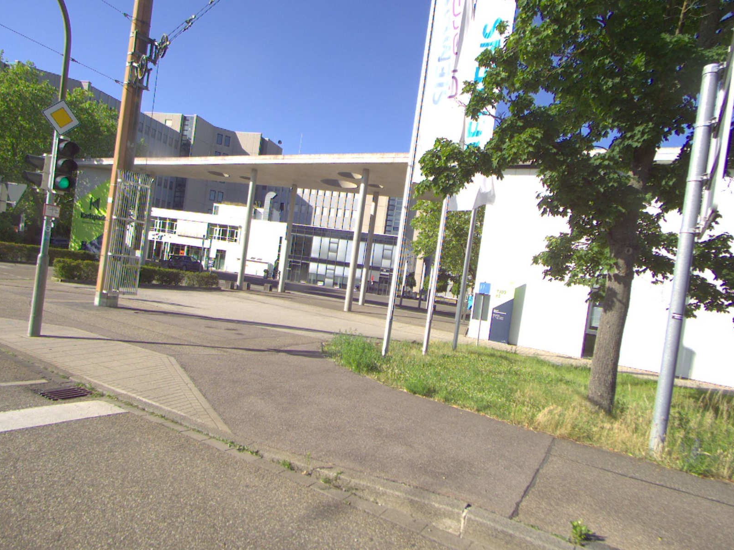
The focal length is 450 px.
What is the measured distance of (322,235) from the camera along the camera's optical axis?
64.0 m

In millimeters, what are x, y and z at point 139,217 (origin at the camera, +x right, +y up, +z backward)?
(-5883, 1426, -11556)

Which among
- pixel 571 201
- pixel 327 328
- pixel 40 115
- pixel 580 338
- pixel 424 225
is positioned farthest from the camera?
pixel 424 225

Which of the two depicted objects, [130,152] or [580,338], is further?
[580,338]

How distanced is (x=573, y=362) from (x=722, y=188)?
14676mm

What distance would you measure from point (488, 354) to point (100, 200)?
36449 mm

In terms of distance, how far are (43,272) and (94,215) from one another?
16.0m

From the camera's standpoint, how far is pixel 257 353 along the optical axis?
8.19 metres

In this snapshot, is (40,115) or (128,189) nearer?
(40,115)

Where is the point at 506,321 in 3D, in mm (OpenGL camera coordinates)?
(6105, -1990, -20094)

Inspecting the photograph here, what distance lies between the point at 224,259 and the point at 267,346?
71.5 meters

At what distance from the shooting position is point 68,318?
942 centimetres

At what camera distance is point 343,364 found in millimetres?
7842

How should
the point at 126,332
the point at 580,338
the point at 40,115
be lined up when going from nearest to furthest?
the point at 40,115 < the point at 126,332 < the point at 580,338

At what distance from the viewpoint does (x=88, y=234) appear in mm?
38370

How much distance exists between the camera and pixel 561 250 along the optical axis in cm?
1170

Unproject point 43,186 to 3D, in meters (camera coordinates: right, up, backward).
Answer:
(-31.98, 8.44, -43.96)

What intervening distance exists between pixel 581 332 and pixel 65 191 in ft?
60.6

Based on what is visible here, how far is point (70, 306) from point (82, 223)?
32770mm

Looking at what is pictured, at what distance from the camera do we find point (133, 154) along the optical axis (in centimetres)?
1188

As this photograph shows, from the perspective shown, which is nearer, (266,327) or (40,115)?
(40,115)

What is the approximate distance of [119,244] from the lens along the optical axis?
36.7 feet

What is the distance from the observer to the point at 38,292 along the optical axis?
13637 mm
